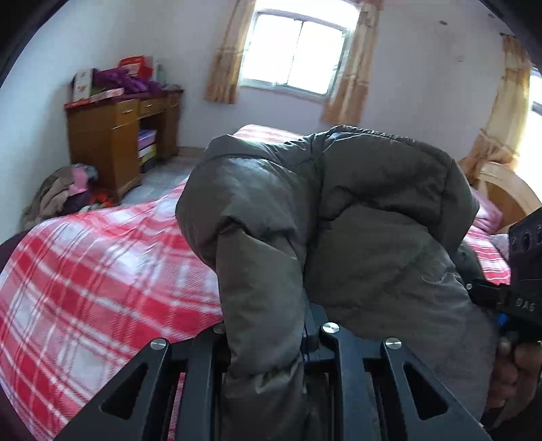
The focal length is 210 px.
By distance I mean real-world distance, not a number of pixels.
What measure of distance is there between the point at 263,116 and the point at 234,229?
2.26m

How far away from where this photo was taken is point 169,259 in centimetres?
26.8

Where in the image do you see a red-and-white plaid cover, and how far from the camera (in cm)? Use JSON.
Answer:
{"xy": [102, 271], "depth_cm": 19.9}

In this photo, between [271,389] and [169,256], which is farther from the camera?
[169,256]

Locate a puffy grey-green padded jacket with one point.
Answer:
(339, 203)

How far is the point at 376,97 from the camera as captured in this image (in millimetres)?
1717

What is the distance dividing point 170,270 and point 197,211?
19.7 cm

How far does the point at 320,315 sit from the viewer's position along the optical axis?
8.8 centimetres

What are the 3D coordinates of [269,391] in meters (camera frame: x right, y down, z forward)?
(-0.001, 0.056, 0.059)

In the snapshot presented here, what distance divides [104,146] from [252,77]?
1.63m

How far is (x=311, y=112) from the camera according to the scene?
76.20 inches

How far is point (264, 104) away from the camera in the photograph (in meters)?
1.90

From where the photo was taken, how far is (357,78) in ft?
5.12

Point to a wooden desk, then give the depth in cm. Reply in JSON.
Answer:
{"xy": [112, 135], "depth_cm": 95.5}

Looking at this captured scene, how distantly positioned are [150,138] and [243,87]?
1.07 meters

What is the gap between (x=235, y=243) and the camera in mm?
82

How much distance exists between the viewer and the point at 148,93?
114.8cm

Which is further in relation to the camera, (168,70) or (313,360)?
(168,70)

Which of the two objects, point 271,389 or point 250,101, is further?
point 250,101

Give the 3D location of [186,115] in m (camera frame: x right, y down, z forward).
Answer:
(-0.973, -1.325, 1.908)

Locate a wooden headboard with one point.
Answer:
(505, 190)
